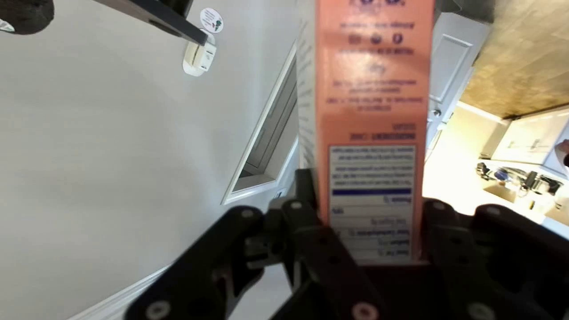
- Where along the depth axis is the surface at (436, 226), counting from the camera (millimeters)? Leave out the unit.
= 108
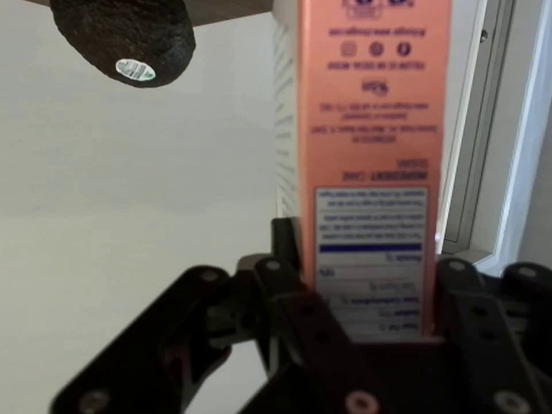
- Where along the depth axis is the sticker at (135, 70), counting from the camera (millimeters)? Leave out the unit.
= 264
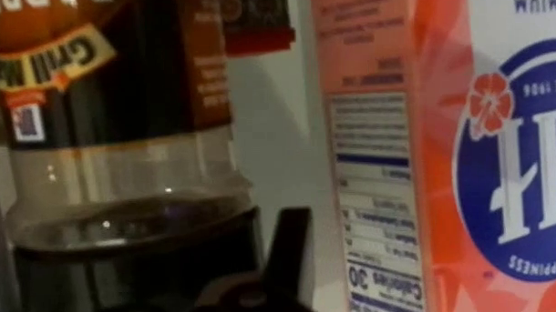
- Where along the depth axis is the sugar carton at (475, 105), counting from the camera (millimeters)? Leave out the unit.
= 151
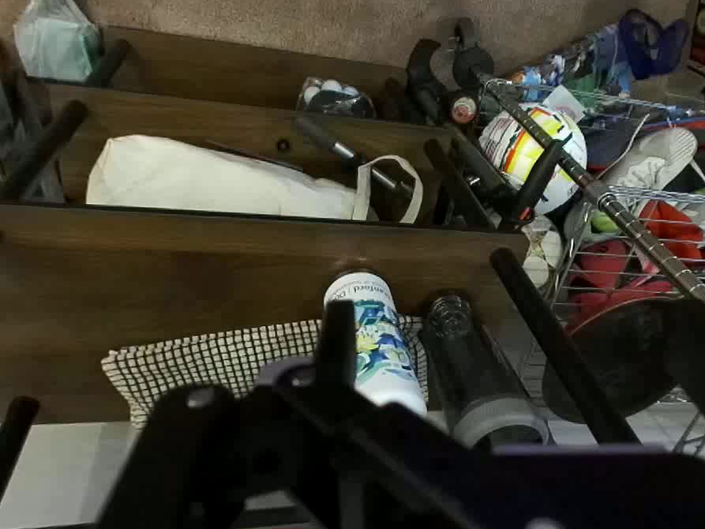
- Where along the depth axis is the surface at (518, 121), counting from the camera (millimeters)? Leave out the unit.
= 937
